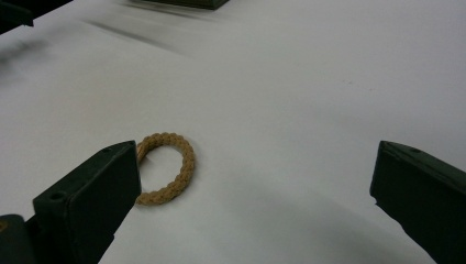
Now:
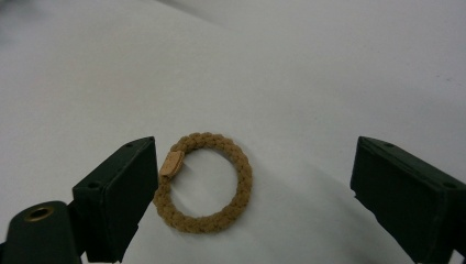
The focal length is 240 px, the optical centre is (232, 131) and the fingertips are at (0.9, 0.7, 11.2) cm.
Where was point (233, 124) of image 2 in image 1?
[187, 127]
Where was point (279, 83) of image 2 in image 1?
[227, 95]
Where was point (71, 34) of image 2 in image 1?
[71, 71]
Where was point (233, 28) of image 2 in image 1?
[197, 57]
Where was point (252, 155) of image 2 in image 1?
[198, 147]
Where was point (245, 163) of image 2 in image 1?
[190, 151]
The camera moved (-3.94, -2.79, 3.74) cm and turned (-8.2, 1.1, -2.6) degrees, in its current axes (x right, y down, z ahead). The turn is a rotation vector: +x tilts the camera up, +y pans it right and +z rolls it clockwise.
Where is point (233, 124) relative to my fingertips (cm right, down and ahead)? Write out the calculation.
Match in image 1: (187, 127)
Lens distortion: small
With the camera's turn undone = (187, 127) rotated by (8.2, -1.1, 2.6) degrees = (183, 90)
Disparity in x = 183 - 233 = -50 px
Pixels from centre = 183 - 232 = -49 px
Depth = (focal length * move right - pixels from centre * move ahead) / disparity = (240 * (-3.94) - (-49) * 3.74) / (-50) = (-945.6 - (-183.26)) / (-50) = -762.34 / (-50) = 15.2 cm
Right of the camera = (x - centre x) * depth / focal length = (233 - 232) * 15.2 / 240 = 0.1 cm
Down from the camera = (y - centre y) * depth / focal length = (124 - 131) * 15.2 / 240 = -0.4 cm
From the fingertips = (right, down, depth) - fingertips = (0.1, -0.4, 15.2) - (0.9, 0.7, 11.2) = (-0.8, -1.1, 4.0) cm
Between the fingers? no
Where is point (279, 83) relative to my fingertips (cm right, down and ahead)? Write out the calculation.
Match in image 1: (227, 95)
Lens distortion: small
With the camera's turn undone = (227, 95) rotated by (8.2, -1.1, 2.6) degrees = (225, 59)
Disparity in x = 225 - 279 = -54 px
Pixels from centre = 225 - 232 = -7 px
Depth = (focal length * move right - pixels from centre * move ahead) / disparity = (240 * (-3.94) - (-7) * 3.74) / (-54) = (-945.6 - (-26.18)) / (-54) = -919.42 / (-54) = 17.0 cm
Right of the camera = (x - centre x) * depth / focal length = (279 - 232) * 17.0 / 240 = 3.3 cm
Down from the camera = (y - centre y) * depth / focal length = (83 - 131) * 17.0 / 240 = -3.4 cm
From the fingertips = (right, down, depth) - fingertips = (3.3, -3.4, 17.0) - (0.9, 0.7, 11.2) = (2.4, -4.1, 5.8) cm
Between the fingers? no
